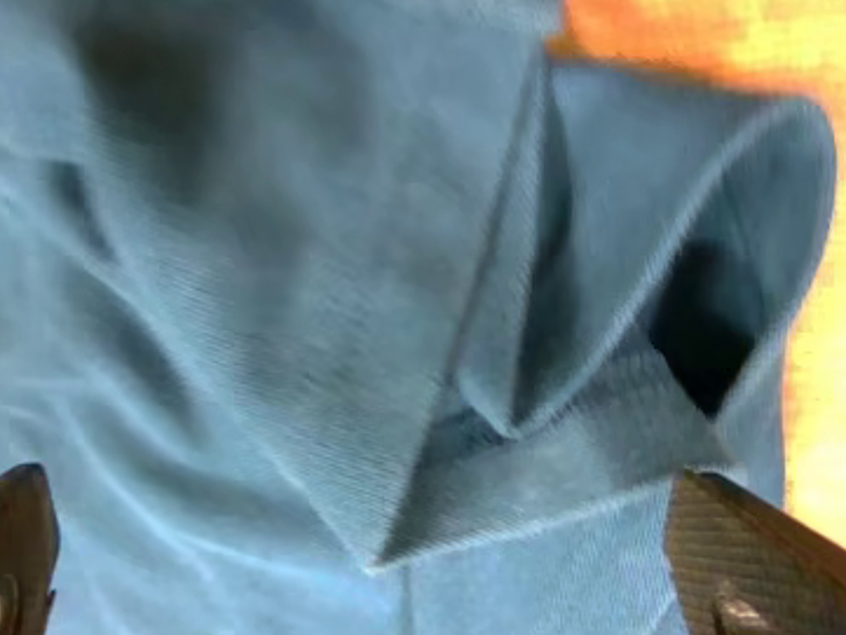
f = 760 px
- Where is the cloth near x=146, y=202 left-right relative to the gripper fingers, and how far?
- Left by 46 mm
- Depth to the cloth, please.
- 150 mm
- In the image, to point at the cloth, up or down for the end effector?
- Up
